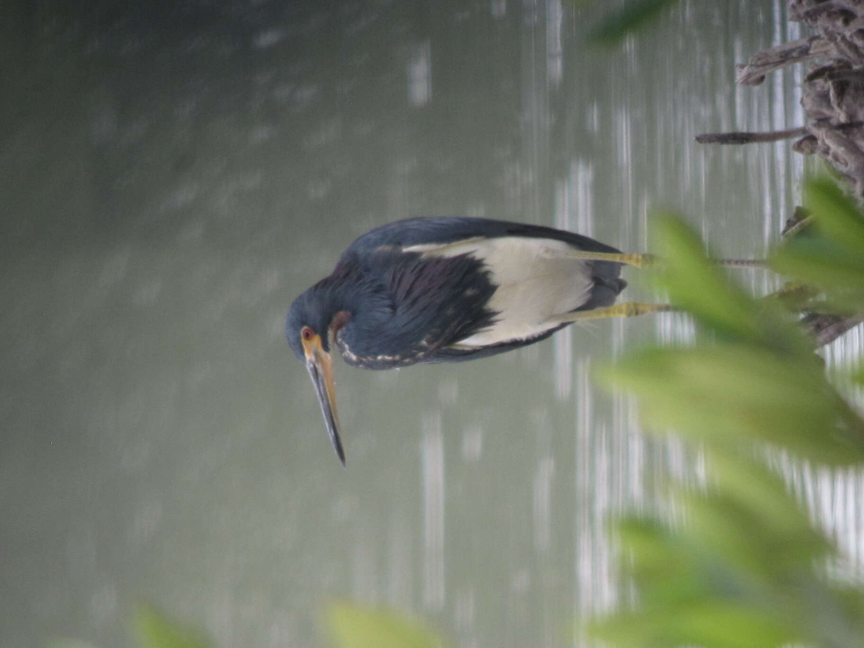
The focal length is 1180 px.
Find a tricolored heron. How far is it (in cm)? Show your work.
Pixel: (452, 295)
Endpoints: (286, 332), (649, 256)
Apparent size = √((649 - 286)² + (332 - 256)²) = 371 px
True size ≈ 31.0 cm
Distance from the camera = focal length × true size / apparent size = 1180 × 31.0 / 371 = 98.6 cm
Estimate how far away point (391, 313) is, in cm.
96.7
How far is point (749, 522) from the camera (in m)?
0.43
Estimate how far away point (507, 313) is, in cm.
102.1
